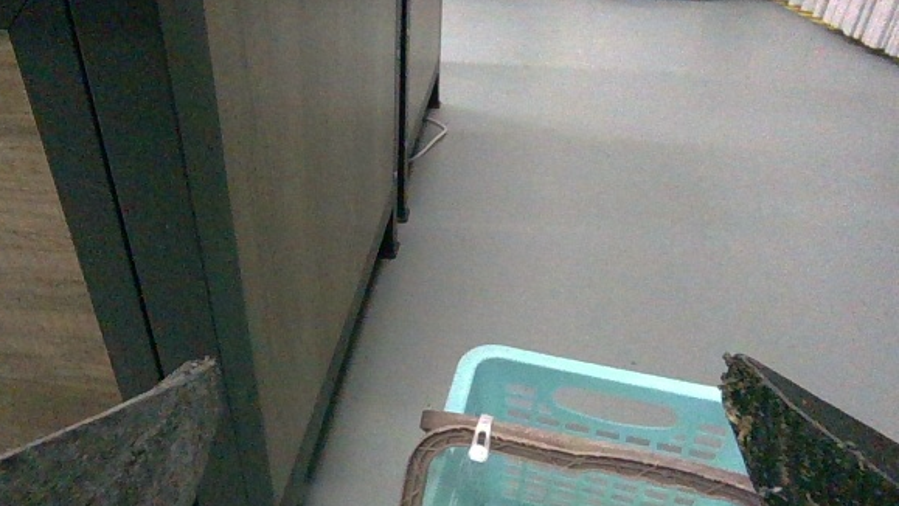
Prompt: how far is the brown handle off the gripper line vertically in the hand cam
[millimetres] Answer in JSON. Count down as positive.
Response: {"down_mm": 232}

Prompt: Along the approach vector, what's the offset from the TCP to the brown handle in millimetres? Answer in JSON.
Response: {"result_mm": 206}

